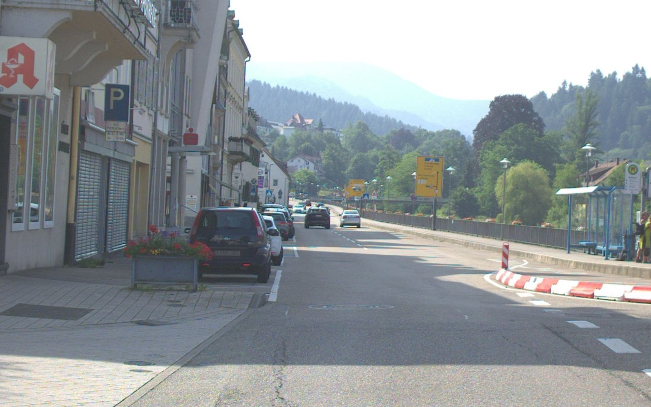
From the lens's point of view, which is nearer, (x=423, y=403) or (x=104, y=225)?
(x=423, y=403)

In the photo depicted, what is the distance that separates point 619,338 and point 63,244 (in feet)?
46.6

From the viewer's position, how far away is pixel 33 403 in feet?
36.9

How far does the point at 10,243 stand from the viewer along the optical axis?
23864 mm

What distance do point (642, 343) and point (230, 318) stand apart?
5526mm

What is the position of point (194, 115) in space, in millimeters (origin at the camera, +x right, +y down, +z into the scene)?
(-5425, -3600, 64960)

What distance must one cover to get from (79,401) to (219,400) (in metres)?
1.03

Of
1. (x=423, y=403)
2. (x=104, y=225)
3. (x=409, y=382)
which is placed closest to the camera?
(x=423, y=403)

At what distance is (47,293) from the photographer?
20.9 metres

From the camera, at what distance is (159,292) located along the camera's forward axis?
2184cm

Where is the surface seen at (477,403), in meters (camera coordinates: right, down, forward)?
(1.11, 1.45, 11.44)

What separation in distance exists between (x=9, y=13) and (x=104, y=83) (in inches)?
316

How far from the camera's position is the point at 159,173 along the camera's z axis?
4941 cm

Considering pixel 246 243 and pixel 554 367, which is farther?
pixel 246 243

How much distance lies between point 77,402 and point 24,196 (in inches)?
511

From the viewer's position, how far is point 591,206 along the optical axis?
61.8m

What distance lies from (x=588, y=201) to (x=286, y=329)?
4524 centimetres

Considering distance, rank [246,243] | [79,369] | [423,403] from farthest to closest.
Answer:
[246,243]
[79,369]
[423,403]

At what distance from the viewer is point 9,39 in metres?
21.9

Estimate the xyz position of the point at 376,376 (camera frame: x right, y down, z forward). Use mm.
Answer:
(433, 1446, 13236)

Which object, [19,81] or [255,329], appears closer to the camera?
[255,329]

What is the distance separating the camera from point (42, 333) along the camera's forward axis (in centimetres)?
1636

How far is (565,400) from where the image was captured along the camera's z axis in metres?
11.7
